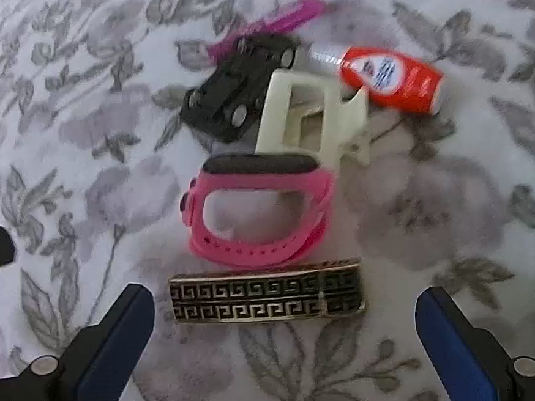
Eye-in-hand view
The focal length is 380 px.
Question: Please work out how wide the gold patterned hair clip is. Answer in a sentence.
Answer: The gold patterned hair clip is approximately 21 millimeters in width.

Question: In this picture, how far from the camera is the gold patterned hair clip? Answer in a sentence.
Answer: The range from the camera to the gold patterned hair clip is 142 millimeters.

